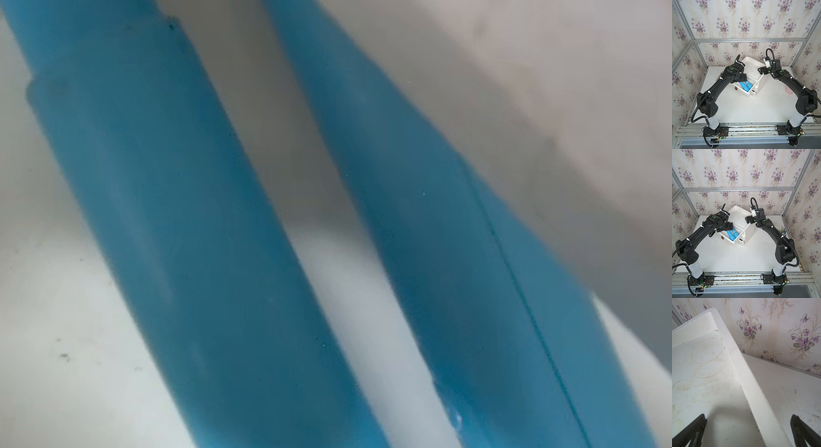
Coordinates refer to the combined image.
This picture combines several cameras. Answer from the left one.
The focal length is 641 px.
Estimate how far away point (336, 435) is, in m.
0.112
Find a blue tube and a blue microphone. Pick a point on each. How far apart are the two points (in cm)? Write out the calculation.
Blue tube: pixel (218, 277), depth ≈ 10.7 cm
Blue microphone: pixel (465, 247), depth ≈ 10.9 cm
Gap in the image plane ≈ 4.2 cm
Depth gap = 10.9 - 10.7 = 0.2 cm
Distance = √(gap in the image plane² + depth gap²) = √(4.2² + 0.2²) = 4.2 cm
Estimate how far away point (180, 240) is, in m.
0.106
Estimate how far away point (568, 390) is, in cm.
11.0
